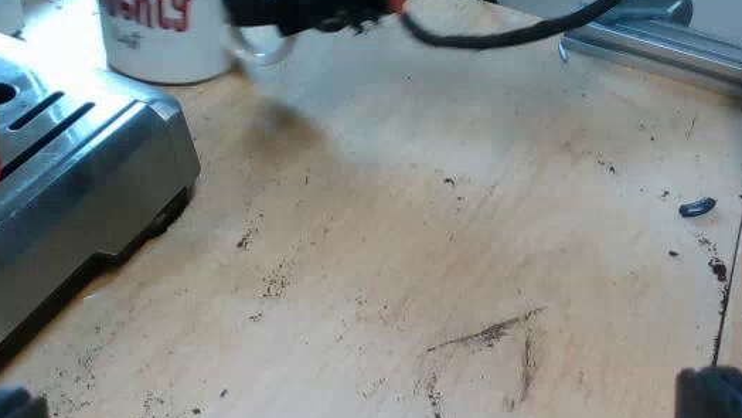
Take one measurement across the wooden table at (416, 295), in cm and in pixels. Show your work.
True size ~ 29.7 cm
Edge pixels: (77, 295), (724, 295)
Size in pixels = 724 - 77 = 647 px
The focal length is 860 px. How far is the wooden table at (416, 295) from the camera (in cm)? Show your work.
Depth = focal length * true size / size in pixels = 860 * 29.7 / 647 = 39.5 cm
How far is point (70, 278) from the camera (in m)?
0.367
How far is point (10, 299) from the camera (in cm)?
31.1
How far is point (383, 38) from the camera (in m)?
0.565
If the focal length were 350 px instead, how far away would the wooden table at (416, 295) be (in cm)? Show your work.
Depth = focal length * true size / size in pixels = 350 * 29.7 / 647 = 16.1 cm
